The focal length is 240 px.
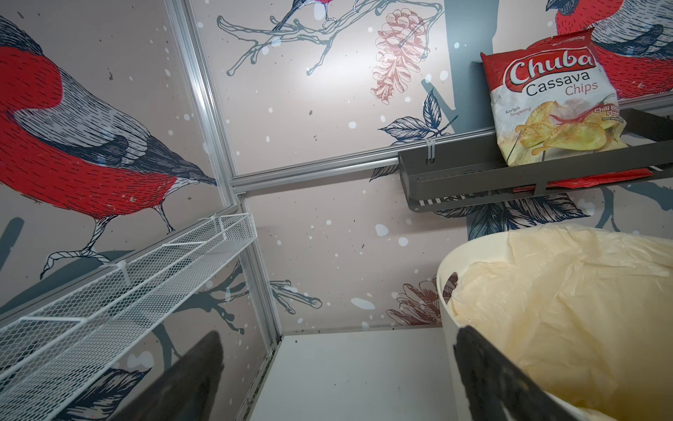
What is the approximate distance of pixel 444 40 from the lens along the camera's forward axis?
482mm

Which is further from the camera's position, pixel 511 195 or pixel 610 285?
pixel 511 195

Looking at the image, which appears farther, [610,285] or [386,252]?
[386,252]

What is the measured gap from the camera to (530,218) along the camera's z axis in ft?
1.787

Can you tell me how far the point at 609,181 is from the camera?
1.165ft

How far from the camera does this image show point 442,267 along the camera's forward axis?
0.289m

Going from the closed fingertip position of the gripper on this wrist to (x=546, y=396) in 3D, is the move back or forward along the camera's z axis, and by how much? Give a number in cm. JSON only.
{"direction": "back", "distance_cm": 3.2}

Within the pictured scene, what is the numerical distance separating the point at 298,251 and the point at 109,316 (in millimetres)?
393

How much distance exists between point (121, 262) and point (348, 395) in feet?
1.471

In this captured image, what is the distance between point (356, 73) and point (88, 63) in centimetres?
44.4

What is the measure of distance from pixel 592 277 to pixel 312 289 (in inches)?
21.46

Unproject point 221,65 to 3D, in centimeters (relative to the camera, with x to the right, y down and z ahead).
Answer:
(-25.8, -29.8, 53.6)

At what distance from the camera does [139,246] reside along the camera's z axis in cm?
37.6

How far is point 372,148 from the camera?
1.804 ft

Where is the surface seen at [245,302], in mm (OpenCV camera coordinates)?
(-233, 235, 613)

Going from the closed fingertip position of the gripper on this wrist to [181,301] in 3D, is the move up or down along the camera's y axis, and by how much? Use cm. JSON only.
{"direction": "down", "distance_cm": 6.3}

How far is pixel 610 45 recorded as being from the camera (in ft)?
1.458

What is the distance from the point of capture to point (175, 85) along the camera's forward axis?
48.3cm

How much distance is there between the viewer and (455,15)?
0.469 metres

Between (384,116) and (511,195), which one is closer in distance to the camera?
(511,195)

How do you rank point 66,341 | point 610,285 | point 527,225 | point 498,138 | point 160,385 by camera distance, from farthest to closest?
point 527,225 > point 498,138 > point 610,285 > point 66,341 > point 160,385

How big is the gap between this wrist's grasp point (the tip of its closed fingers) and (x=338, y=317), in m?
0.623

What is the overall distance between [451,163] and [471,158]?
3.7 centimetres

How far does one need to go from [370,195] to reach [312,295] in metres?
0.312

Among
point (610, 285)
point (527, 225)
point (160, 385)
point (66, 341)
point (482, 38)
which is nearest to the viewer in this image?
point (160, 385)

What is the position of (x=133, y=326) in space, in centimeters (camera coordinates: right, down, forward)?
(-22.7, 12.7, 26.6)

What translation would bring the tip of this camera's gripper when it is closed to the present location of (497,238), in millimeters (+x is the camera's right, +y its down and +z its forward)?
(227, -8, 236)
